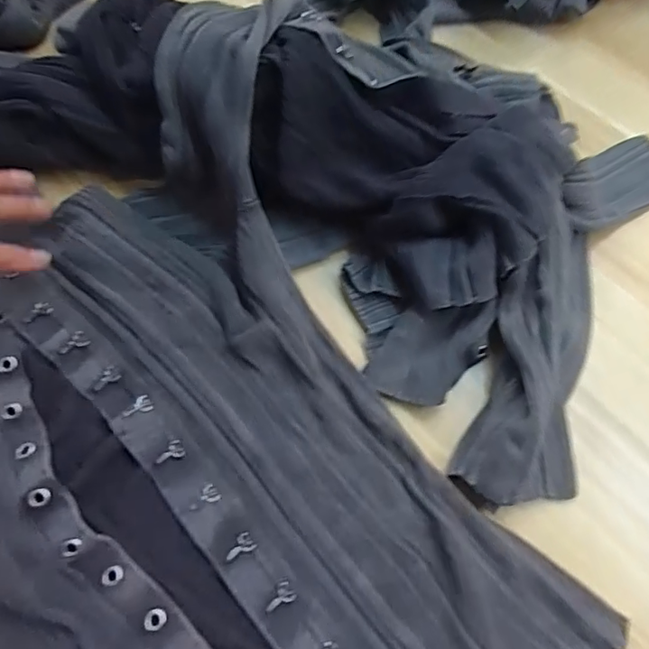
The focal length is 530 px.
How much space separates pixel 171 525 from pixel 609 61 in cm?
55.6

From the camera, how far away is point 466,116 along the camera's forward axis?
358 mm

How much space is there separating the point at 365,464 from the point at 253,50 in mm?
293

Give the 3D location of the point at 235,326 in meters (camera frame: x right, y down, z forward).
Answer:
(-0.062, -0.001, 0.391)

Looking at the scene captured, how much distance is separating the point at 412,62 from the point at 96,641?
42.8 cm

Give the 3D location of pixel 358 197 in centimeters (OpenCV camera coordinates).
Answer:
(2.6, -9.5, 38.1)

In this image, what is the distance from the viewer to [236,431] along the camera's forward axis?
375 mm

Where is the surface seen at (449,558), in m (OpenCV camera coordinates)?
(0.079, 0.140, 0.340)

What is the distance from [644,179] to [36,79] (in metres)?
0.511

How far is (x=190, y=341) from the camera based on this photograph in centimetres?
39.0

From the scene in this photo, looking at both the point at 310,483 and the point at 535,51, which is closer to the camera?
the point at 310,483

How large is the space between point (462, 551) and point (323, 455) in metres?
0.104

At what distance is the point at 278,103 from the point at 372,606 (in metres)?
0.330

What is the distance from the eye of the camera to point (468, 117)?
357 mm

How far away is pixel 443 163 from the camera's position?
1.167 feet

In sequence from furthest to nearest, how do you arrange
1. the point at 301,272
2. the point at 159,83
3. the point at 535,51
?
the point at 535,51 → the point at 301,272 → the point at 159,83

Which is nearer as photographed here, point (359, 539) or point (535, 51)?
point (359, 539)

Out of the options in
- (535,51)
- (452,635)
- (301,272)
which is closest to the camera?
(452,635)

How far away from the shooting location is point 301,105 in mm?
362

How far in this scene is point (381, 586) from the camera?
342 mm

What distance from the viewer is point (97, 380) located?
1.270ft

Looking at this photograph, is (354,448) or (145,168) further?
(145,168)

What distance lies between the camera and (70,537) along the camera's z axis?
347 millimetres
